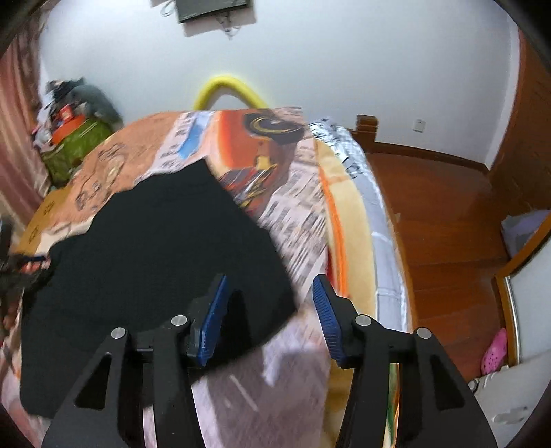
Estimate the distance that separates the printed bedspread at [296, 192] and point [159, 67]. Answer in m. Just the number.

1.383

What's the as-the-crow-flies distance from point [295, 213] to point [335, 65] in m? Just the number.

1.176

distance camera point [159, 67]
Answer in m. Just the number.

0.918

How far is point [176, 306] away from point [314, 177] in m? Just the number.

0.256

